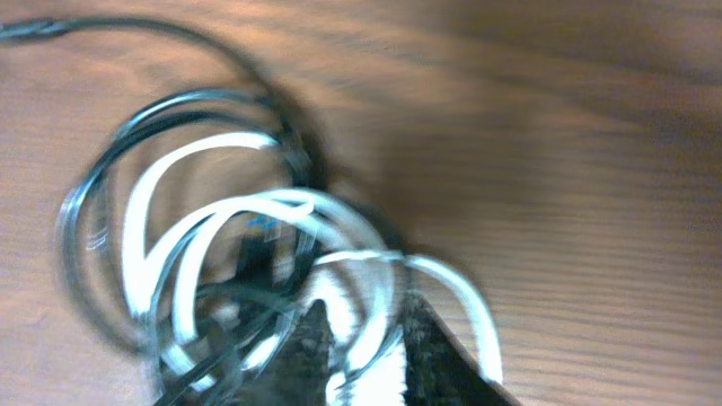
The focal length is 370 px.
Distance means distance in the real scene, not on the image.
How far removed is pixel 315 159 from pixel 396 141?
0.034m

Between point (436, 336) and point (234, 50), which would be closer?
point (436, 336)

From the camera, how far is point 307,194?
146mm

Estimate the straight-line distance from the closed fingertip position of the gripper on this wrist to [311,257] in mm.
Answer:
57

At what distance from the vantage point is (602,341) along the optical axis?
0.142 meters

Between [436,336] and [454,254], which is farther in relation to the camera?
[454,254]

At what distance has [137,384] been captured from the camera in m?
0.157

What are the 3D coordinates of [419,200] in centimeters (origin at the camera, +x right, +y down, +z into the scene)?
(2.5, -0.1, 14.9)

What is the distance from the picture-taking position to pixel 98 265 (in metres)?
0.160

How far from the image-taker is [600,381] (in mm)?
142

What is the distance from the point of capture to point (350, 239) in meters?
0.150

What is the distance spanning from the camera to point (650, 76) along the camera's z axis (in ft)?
0.468

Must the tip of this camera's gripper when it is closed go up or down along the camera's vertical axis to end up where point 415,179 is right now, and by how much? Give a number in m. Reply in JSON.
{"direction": "up", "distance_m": 0.044}

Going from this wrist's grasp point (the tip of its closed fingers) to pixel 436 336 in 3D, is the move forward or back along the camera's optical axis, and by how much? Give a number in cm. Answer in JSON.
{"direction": "back", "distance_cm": 2.2}

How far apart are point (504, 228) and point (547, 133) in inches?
1.64

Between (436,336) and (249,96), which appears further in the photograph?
(249,96)

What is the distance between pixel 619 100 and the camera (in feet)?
0.470

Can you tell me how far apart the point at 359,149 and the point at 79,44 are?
135 mm

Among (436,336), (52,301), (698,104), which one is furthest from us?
(52,301)

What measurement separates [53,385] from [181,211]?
0.097 meters

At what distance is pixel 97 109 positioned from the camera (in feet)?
0.530

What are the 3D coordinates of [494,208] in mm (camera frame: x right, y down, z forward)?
(55, 3, 147)

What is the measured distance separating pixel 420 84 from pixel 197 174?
0.101m

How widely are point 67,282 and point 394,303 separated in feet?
0.475

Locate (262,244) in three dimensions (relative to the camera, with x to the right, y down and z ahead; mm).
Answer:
(-40, 18, 152)

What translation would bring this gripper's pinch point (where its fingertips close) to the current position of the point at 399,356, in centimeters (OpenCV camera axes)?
(1.7, 2.9, 5.4)

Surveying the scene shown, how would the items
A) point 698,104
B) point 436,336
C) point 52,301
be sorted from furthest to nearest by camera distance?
point 52,301
point 698,104
point 436,336
